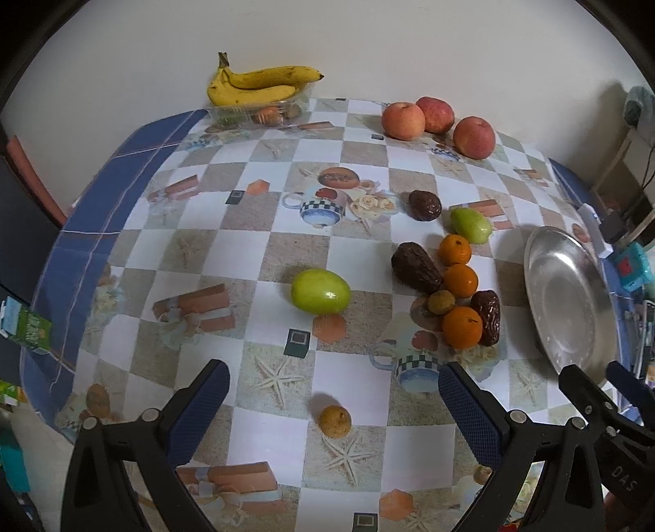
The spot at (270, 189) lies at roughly 11.7 inches from the camera.
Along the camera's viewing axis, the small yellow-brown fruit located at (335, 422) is 6.7 inches out.
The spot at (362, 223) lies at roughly 10.9 inches from the camera.
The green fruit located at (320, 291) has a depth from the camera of 8.0 inches.
